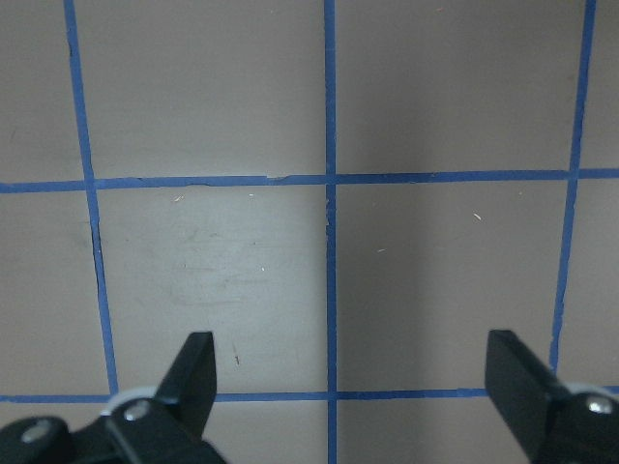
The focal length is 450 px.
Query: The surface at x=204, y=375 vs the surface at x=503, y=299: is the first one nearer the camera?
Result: Yes.
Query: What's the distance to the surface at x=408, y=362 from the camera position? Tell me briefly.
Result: 490 millimeters, roughly.
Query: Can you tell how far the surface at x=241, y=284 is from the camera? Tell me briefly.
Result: That's 472 millimeters.
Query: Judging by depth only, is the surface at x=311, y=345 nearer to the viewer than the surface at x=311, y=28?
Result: No.
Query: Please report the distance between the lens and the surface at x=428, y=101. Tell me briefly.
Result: Estimated at 434 millimeters.
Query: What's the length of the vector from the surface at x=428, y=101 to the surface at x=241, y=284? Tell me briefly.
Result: I get 262 millimeters.
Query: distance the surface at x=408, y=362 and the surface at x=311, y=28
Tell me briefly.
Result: They're about 354 millimeters apart.
